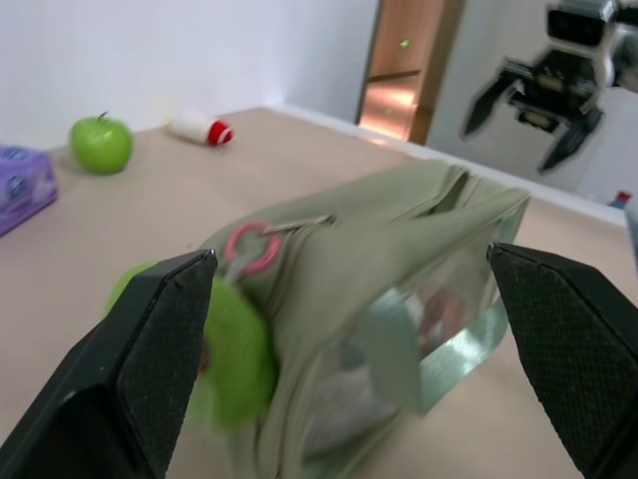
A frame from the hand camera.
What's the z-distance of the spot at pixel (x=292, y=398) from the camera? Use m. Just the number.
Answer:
0.15
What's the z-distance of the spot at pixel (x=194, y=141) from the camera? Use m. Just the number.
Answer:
0.65
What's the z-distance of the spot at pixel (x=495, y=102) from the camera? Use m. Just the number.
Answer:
0.37
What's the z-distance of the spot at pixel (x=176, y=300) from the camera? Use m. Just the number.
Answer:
0.08
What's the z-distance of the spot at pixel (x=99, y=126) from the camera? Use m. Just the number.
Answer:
0.49
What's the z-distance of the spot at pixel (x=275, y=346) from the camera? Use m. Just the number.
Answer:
0.15
